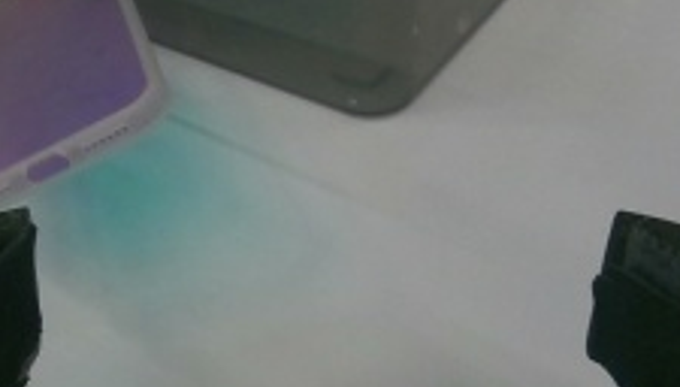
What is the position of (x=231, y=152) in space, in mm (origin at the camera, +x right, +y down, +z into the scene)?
(-47, -17, 276)

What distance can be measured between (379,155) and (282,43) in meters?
0.064

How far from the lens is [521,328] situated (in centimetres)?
21.4

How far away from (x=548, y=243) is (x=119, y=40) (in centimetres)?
15.9

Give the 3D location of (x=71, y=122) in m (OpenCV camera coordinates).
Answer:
(-0.076, -0.020, 0.177)

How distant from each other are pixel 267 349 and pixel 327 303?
0.026 meters

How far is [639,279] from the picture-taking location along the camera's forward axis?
0.288 ft

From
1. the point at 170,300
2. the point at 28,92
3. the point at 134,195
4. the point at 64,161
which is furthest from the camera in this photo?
the point at 134,195

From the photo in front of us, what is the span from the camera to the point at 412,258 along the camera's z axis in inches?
9.21

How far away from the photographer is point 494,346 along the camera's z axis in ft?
0.688

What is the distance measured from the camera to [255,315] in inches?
8.60

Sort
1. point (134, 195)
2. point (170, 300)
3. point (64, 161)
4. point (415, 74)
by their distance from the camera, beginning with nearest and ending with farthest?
point (64, 161)
point (170, 300)
point (134, 195)
point (415, 74)

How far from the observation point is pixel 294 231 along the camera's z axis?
0.244 m

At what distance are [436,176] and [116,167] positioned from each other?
132mm

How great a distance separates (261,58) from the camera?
297mm

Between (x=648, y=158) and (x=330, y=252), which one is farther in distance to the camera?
(x=648, y=158)

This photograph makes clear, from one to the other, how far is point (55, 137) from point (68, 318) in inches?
3.01

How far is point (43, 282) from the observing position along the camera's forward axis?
23.0 centimetres

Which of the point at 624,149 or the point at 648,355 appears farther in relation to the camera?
the point at 624,149

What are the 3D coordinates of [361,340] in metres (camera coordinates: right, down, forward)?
(0.006, 0.047, 0.212)

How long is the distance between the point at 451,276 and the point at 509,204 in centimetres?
4.1

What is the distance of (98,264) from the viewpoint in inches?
9.28

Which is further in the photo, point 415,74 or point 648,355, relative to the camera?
point 415,74
